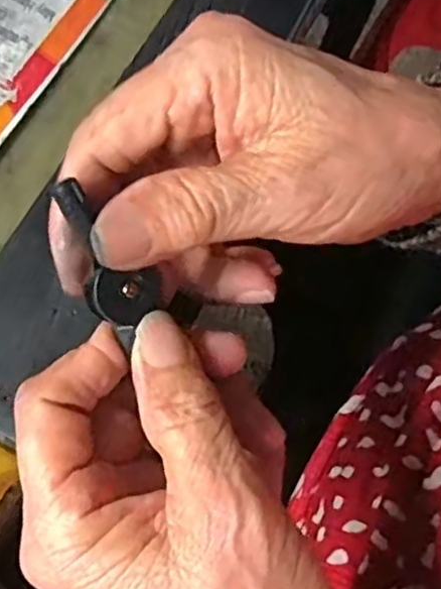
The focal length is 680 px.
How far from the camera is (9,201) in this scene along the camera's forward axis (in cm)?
24.7

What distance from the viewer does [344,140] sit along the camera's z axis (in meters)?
0.182

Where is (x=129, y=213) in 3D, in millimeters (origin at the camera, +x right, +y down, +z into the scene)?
(-24, -21, 171)

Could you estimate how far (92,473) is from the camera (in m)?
0.173

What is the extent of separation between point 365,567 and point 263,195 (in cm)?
18.4

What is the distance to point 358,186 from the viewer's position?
186mm

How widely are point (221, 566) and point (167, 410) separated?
0.131 feet

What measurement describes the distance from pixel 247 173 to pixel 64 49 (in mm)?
135

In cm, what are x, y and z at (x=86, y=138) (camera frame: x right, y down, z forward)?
(-3.7, -4.2, 18.3)

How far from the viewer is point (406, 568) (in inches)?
10.51

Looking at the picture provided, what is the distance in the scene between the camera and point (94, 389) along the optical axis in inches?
7.27

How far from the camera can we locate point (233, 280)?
0.685 ft

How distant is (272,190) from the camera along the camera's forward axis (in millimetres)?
178

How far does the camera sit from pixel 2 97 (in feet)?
0.850

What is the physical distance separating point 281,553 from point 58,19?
0.224m

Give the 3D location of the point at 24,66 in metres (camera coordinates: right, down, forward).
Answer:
(-0.079, -0.092, 0.267)
